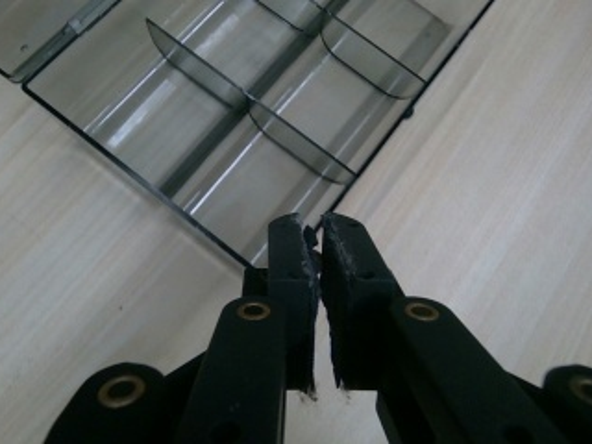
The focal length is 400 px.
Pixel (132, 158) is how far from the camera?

I'd say 7.5 in.

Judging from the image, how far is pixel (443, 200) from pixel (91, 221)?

About 6.8 in apart.

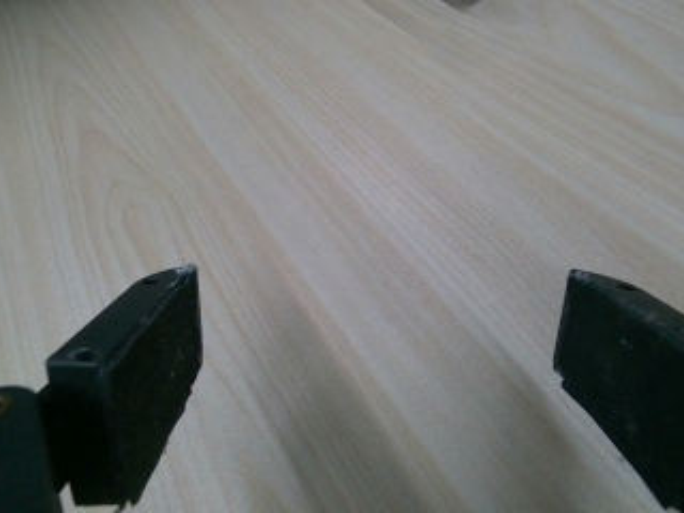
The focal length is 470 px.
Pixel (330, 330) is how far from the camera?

I'd say 5.2 in.

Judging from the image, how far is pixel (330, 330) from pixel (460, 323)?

About 1.4 in apart.

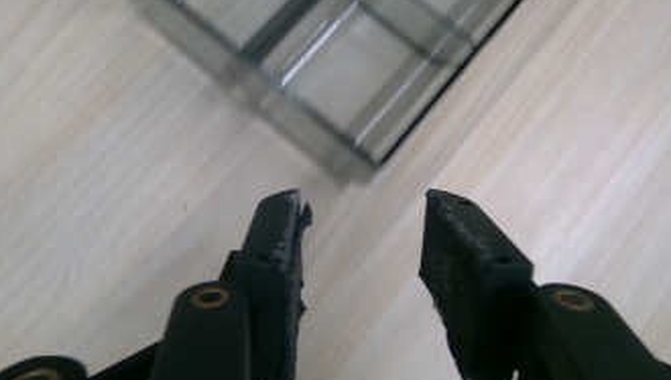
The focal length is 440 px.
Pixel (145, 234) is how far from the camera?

I'd say 6.4 in.

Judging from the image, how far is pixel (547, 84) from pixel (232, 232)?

About 5.5 in apart.

